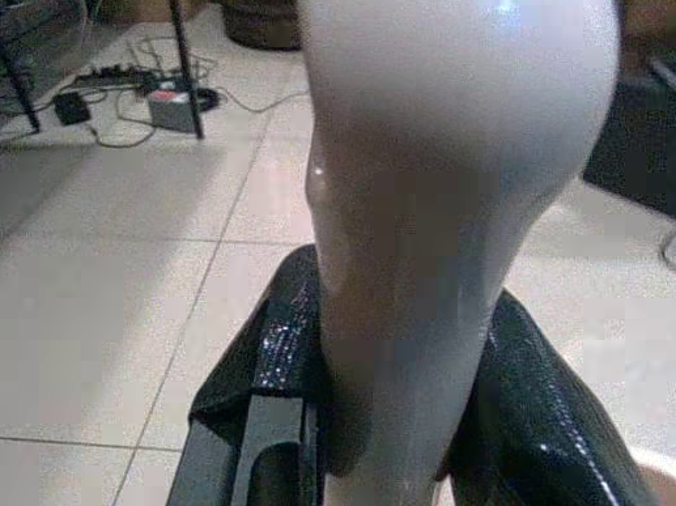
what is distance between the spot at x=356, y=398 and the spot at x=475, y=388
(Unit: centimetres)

1.5

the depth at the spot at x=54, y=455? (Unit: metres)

0.831

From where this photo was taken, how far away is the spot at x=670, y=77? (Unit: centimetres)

113.9

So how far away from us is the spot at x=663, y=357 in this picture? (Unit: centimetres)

94.1

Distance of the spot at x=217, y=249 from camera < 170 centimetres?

yep

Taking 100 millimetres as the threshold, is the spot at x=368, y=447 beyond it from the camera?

nope

